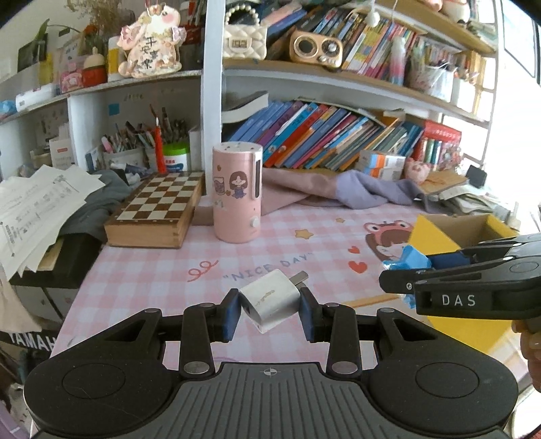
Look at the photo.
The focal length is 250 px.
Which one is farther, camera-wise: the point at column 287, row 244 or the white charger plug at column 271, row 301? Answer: point at column 287, row 244
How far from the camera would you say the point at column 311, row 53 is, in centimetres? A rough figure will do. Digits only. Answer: 48
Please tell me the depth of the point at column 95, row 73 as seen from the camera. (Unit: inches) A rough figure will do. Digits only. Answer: 17
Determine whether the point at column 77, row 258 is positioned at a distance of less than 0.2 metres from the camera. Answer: No
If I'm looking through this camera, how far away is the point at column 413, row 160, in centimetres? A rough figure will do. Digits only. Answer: 69
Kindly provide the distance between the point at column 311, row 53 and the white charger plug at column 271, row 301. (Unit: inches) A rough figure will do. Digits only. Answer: 23
